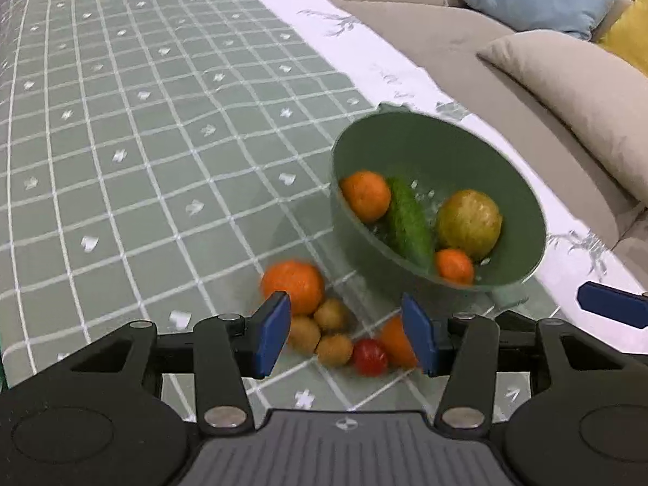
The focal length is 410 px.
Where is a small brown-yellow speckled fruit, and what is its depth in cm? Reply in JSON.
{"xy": [335, 348], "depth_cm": 27.1}
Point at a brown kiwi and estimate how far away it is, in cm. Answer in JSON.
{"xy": [305, 334], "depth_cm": 27.3}
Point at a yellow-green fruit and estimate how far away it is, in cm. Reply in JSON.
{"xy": [468, 219], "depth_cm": 34.2}
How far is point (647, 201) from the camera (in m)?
0.506
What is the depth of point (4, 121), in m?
0.341
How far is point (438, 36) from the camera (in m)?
0.753
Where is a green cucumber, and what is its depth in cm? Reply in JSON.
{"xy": [411, 233], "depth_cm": 32.3}
